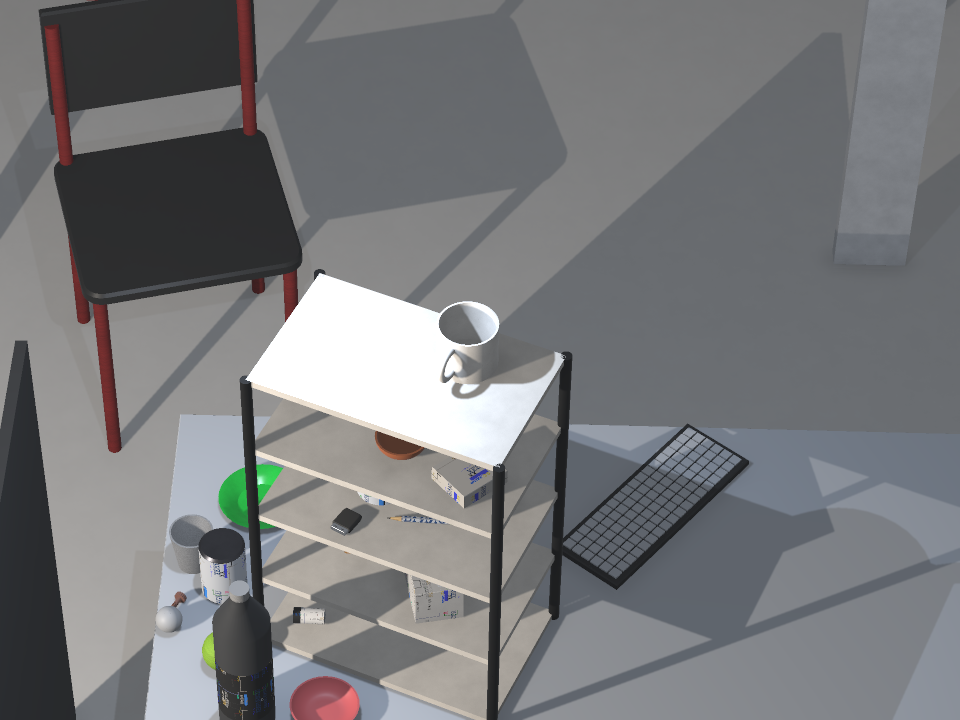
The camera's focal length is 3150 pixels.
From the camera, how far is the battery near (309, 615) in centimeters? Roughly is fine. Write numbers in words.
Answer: Five hundred centimetres.
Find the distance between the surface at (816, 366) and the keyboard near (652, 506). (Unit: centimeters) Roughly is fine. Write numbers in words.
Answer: One hundred fifty-three centimetres.
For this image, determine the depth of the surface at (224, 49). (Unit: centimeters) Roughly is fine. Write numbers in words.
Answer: Six hundred twenty-eight centimetres.
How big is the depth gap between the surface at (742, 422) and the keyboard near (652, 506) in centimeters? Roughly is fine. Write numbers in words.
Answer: One hundred thirty-four centimetres.
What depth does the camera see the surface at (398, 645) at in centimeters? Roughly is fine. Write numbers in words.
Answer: Four hundred ninety-nine centimetres.
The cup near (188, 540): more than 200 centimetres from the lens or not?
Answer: Yes.
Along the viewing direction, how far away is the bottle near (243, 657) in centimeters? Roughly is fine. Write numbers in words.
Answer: Four hundred seventy-three centimetres.
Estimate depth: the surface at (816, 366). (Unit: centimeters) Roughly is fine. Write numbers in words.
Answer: Six hundred sixty-five centimetres.
